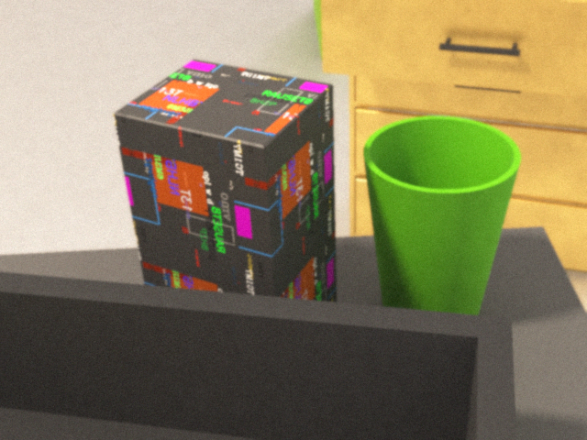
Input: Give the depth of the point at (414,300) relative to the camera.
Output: 15.7 inches
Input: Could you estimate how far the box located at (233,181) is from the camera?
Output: 12.9 inches
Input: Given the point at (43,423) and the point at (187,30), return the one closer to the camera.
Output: the point at (43,423)
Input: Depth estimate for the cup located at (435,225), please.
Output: 14.3 inches
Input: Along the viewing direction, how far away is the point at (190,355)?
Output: 13.2 inches
